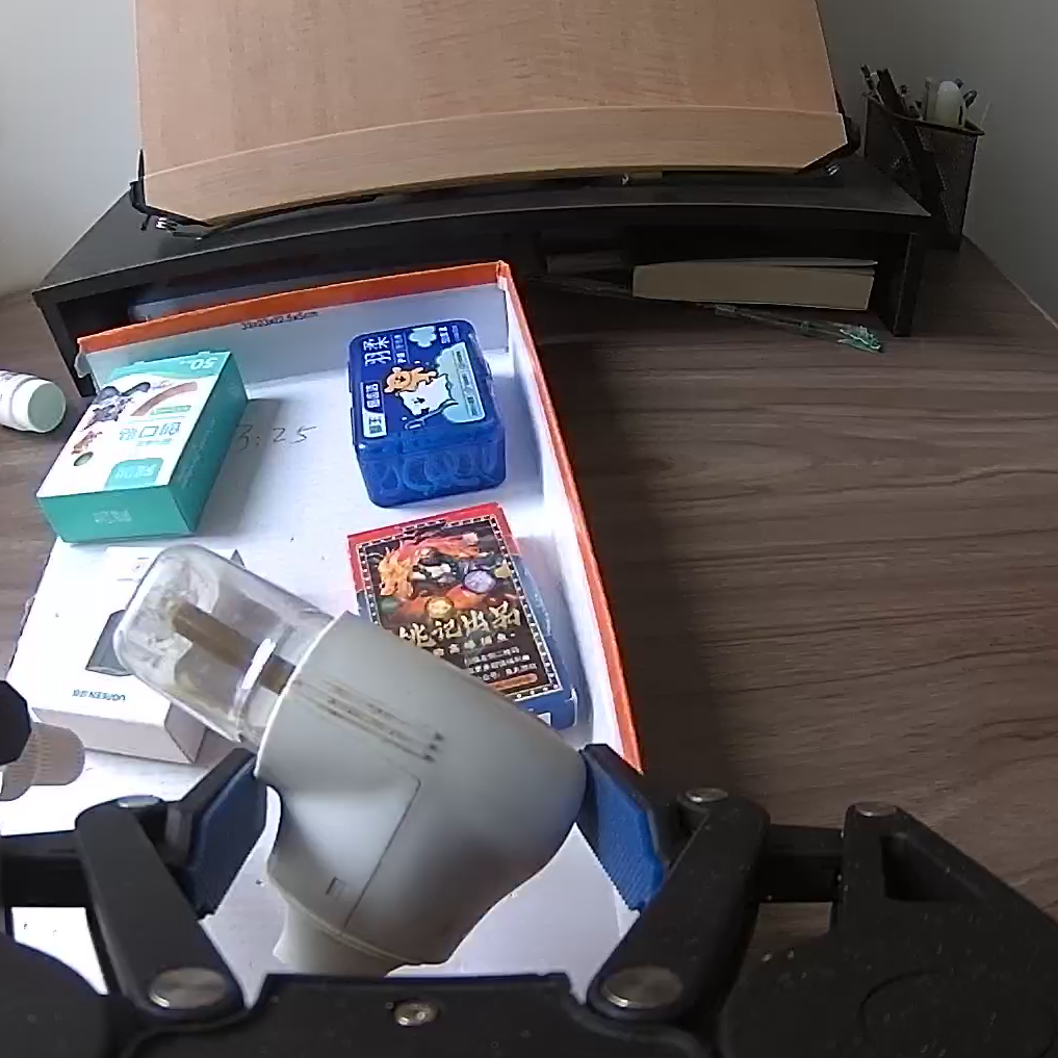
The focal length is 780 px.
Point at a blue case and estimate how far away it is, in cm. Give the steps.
Position in the image: (424, 409)
Edges: (352, 425), (494, 399)
Size in pixels = √((494 - 352)² + (425 - 399)²) = 144 px
Actual size ≈ 5.8 cm
Depth = focal length × actual size / size in pixels = 780 × 5.8 / 144 = 31.4 cm
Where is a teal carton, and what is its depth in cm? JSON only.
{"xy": [136, 470], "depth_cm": 31.1}
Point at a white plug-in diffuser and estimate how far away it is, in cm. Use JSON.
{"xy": [419, 790], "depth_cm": 11.6}
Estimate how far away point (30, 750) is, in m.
0.166
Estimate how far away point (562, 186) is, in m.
0.349
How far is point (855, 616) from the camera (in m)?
0.248
